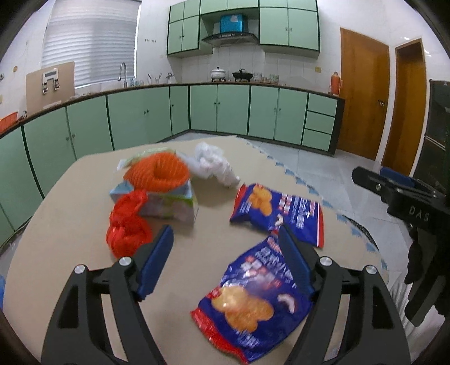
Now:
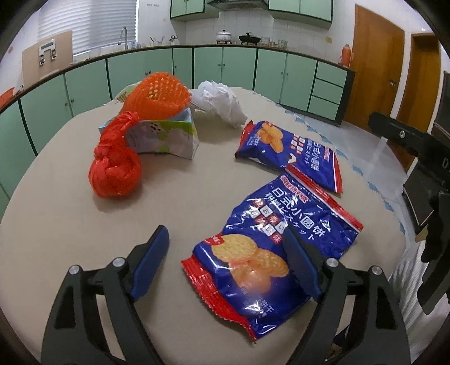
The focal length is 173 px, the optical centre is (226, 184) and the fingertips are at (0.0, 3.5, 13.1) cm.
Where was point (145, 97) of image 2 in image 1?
[152, 177]
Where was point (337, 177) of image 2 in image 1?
[320, 231]
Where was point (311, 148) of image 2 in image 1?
[298, 205]
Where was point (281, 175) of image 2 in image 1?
[268, 237]
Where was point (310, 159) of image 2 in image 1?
[296, 217]
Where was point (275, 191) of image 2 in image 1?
[263, 250]
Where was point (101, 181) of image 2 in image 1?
[119, 247]
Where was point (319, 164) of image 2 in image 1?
[304, 220]
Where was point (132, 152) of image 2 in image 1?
[143, 223]
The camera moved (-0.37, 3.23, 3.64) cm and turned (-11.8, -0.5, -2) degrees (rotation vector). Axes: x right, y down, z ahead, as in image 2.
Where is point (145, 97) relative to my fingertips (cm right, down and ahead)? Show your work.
Match in image 1: (152, 177)
Lens distortion: too large to triangulate
Depth ~ 13.4 cm
Right of the camera ~ -7.5 cm
Down from the camera ~ -8.1 cm
From the fingertips = (right, down, depth) - fingertips = (-7.5, -8.1, 13.4) - (0.0, 3.5, 13.1) = (-7.5, -11.6, 0.3) cm
Between the fingers? no
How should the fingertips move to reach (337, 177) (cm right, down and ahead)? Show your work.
Match in image 1: (320, 231)
Lens distortion: too large to triangulate
Depth ~ 16.3 cm
Right of the camera ~ 12.3 cm
Down from the camera ~ -0.7 cm
From the fingertips = (right, down, depth) - fingertips = (12.3, -0.7, 16.3) - (0.0, 3.5, 13.1) = (12.3, -4.2, 3.2) cm
Between the fingers? no
